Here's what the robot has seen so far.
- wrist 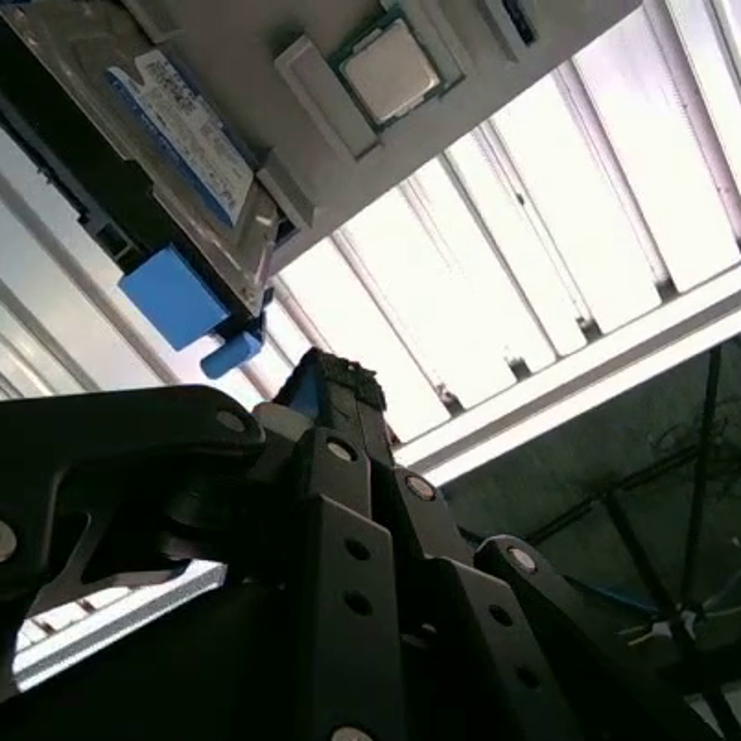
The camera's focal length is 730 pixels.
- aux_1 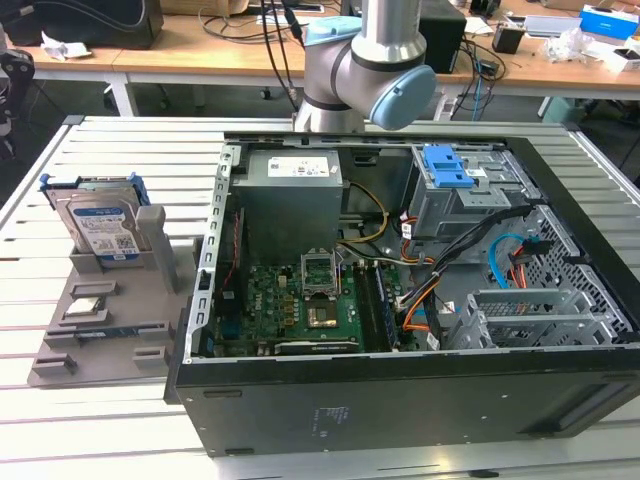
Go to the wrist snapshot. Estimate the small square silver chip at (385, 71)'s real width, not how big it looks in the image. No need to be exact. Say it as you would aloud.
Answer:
thirty-one millimetres
